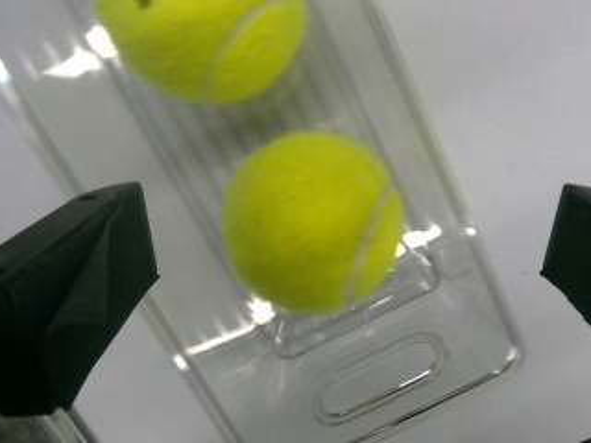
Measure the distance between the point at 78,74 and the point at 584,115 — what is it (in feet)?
0.755

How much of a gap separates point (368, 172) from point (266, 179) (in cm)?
3.4

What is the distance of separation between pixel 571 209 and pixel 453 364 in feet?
0.501

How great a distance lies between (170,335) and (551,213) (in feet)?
0.652

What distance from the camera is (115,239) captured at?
77mm

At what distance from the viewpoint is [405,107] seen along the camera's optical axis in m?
0.179

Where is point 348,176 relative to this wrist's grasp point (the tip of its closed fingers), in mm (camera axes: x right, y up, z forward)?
(3, 10, 23)

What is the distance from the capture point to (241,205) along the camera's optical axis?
0.448 ft

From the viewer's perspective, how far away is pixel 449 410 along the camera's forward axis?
0.212 metres

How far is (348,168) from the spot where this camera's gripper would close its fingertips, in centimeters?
2.8

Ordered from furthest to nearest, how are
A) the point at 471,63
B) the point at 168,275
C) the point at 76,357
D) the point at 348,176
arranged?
the point at 168,275 > the point at 471,63 > the point at 348,176 > the point at 76,357

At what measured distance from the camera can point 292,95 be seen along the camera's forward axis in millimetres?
179

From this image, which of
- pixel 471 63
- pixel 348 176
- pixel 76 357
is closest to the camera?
pixel 76 357

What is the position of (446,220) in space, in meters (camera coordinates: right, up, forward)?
(0.074, 0.000, 0.190)

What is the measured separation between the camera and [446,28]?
0.171m

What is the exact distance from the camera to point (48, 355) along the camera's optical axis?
0.061m

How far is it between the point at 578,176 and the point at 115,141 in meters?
0.219

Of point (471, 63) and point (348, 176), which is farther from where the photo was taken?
point (471, 63)

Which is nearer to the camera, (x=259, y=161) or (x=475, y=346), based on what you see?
(x=259, y=161)

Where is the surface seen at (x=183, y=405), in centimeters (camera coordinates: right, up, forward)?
(-5.7, -9.5, 21.3)

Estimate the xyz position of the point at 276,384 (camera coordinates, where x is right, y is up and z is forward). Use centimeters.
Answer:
(-1.0, -8.5, 21.0)

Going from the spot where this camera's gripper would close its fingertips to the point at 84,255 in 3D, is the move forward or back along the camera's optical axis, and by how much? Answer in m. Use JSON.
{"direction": "back", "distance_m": 0.038}

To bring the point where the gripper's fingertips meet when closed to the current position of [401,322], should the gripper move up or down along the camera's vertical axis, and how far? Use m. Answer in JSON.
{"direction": "down", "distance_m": 0.056}

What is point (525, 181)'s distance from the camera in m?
0.185

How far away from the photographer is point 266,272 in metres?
0.135

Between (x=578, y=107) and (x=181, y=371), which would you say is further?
(x=181, y=371)

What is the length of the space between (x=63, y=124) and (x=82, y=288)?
0.478 feet
